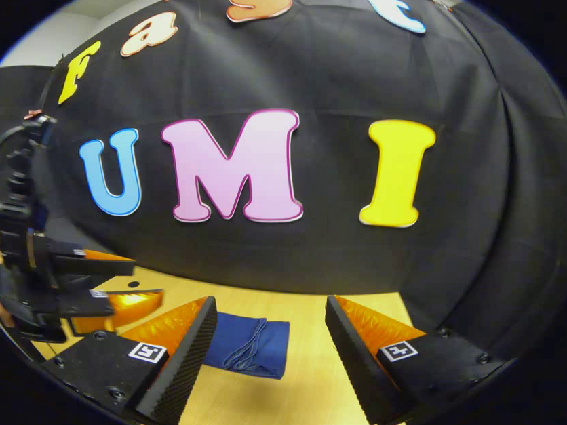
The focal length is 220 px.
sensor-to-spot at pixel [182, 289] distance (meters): 0.711
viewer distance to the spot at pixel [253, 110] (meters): 0.468
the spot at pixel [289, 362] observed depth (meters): 0.401
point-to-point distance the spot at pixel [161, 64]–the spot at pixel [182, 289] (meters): 0.885
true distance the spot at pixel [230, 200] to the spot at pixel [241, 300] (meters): 0.387
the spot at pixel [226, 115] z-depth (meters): 0.478
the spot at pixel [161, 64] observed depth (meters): 0.421
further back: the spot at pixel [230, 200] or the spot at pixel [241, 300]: spot at pixel [241, 300]
